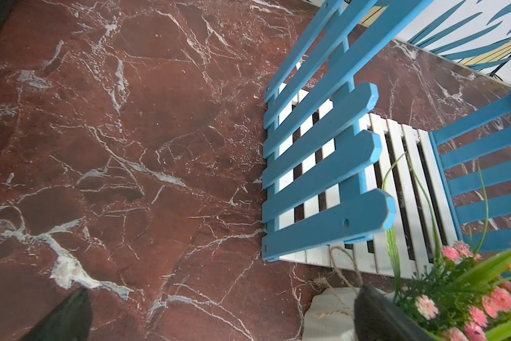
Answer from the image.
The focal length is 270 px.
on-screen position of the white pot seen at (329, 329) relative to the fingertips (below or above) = Below
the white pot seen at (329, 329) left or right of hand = Right
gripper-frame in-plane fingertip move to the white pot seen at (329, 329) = Right: 93 mm / down: 151 mm
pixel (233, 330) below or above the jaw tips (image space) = Below
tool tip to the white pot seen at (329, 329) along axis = 77 mm
